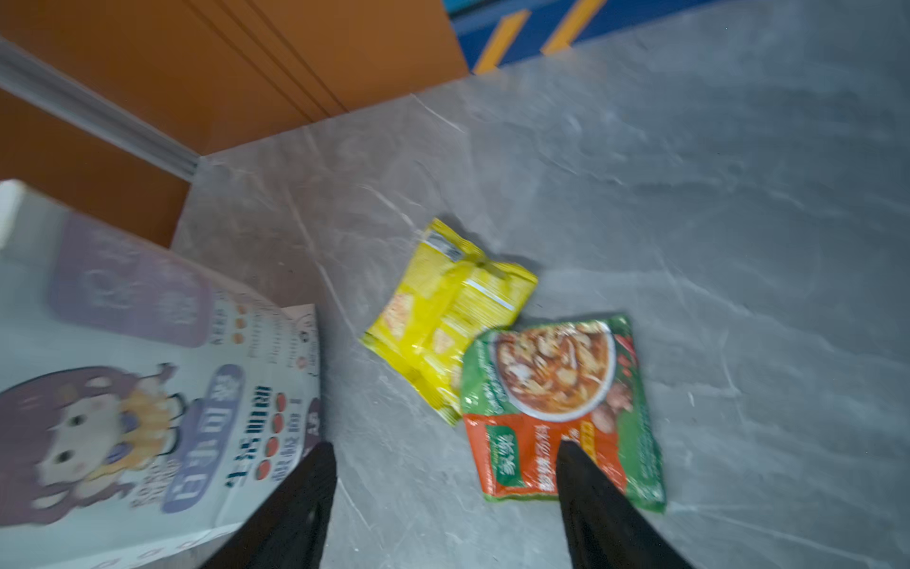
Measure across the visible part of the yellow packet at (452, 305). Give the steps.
True size ≈ 13.5 cm
Edge pixels: (408, 381), (483, 253)
Apparent size = sqrt((483 - 408)^2 + (381 - 253)^2) = 148 px
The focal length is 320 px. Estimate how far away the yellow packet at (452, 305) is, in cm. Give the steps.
Depth = focal length * true size / apparent size = 320 * 13.5 / 148 = 29.2 cm
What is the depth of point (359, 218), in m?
0.420
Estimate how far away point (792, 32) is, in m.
0.265
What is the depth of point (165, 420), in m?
0.205
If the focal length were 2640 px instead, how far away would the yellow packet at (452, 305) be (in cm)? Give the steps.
Depth = focal length * true size / apparent size = 2640 * 13.5 / 148 = 240.8 cm
